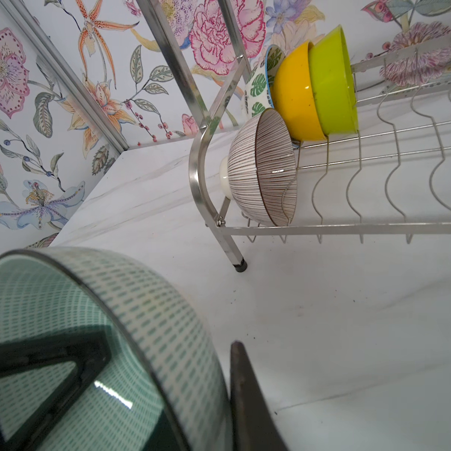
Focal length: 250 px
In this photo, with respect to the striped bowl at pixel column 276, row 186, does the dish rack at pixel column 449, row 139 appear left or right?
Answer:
right
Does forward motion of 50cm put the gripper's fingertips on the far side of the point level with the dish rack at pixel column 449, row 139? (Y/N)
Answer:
Y
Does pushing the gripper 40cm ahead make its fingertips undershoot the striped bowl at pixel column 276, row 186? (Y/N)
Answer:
N
